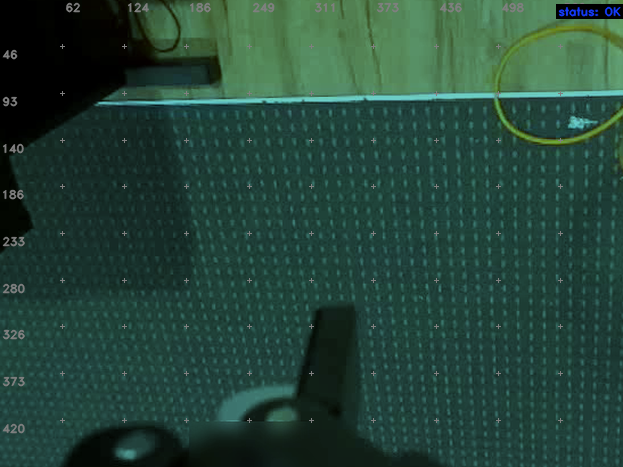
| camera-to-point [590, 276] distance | 5.0 ft |
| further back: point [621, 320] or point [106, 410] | point [106, 410] |
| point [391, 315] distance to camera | 5.6 ft |
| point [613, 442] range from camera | 5.6 ft |
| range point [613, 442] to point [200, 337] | 3.0 ft |
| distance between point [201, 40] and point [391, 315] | 2.1 ft |
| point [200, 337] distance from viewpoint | 6.1 ft |
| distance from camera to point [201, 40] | 5.1 ft |
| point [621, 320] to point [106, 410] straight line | 3.9 ft |
